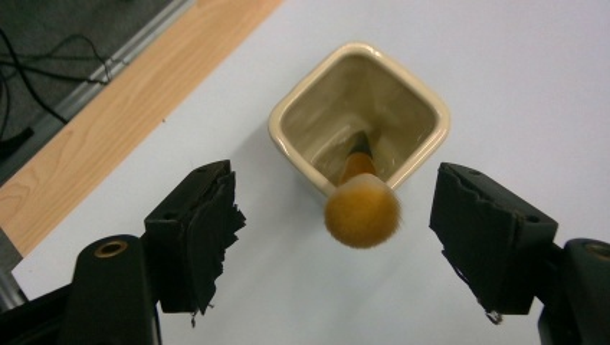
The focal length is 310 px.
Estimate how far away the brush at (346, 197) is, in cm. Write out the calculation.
Physical size ≈ 2.3 cm
Edge pixels: (327, 207), (381, 181)
Apparent size = sqrt((381 - 327)^2 + (207 - 181)^2) = 60 px
Depth = focal length * physical size / apparent size = 310 * 2.3 / 60 = 11.9 cm
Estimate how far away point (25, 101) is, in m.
1.14
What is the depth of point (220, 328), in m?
0.26
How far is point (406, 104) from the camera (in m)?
0.19
